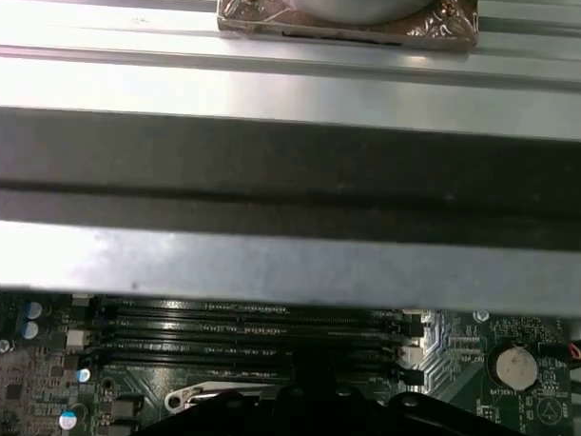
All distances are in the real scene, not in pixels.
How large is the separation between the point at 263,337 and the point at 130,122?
0.15 m

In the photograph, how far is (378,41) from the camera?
234mm

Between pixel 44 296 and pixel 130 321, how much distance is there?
0.04 m

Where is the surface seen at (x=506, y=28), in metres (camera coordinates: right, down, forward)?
(0.138, -0.122, 0.242)

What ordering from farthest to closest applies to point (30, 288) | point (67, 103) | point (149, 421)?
point (67, 103) > point (149, 421) > point (30, 288)

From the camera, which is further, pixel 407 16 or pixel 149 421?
pixel 407 16

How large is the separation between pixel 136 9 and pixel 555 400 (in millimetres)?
317

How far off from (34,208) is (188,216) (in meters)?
0.02

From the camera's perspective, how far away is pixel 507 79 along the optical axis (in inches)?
9.33

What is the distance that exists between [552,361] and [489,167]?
19.5 cm

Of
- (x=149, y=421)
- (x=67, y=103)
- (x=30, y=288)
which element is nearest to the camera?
(x=30, y=288)

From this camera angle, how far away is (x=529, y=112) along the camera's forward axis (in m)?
0.23

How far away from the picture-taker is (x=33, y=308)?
17.2cm

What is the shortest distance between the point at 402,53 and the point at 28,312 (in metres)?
0.25

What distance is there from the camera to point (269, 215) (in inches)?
1.53

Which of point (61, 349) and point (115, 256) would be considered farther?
point (61, 349)

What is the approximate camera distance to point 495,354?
0.18m

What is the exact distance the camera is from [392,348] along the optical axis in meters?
0.17

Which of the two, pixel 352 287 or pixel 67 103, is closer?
pixel 352 287

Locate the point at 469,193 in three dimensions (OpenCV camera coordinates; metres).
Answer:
(0.018, -0.002, 0.039)

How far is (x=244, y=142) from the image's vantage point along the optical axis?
3.9 centimetres

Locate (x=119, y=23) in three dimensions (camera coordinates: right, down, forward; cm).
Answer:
(-10.6, -12.0, 23.2)

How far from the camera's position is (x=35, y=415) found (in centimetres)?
17.0
